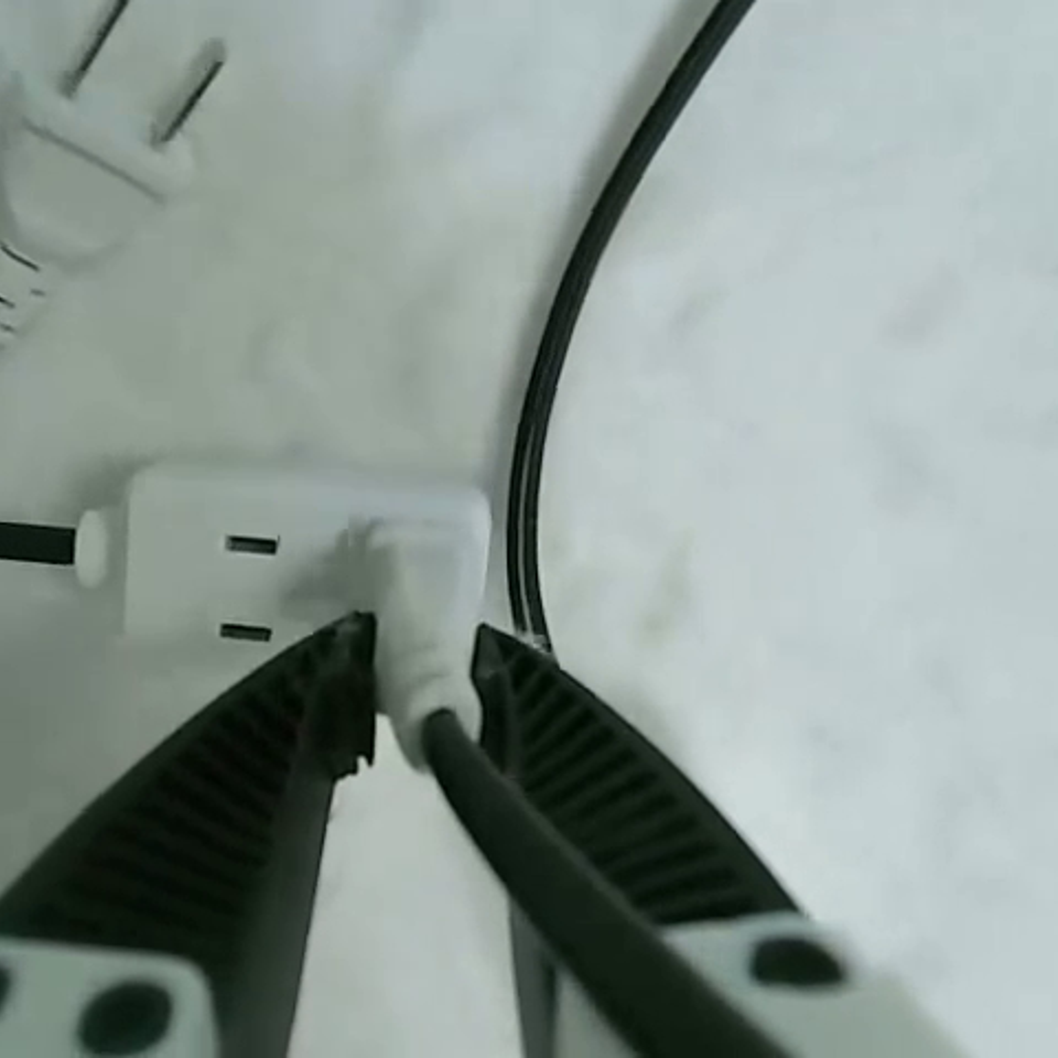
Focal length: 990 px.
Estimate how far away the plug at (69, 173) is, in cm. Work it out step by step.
True span ≈ 2.2 cm
Opposite edges: (1, 155), (167, 201)
Span in the image = √((167 - 1)² + (201 - 155)²) = 172 px
Distance = focal length · true span / span in the image = 990 · 2.2 / 172 = 12.7 cm
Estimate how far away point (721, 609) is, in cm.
14.3
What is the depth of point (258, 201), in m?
0.134
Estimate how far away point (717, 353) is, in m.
0.136
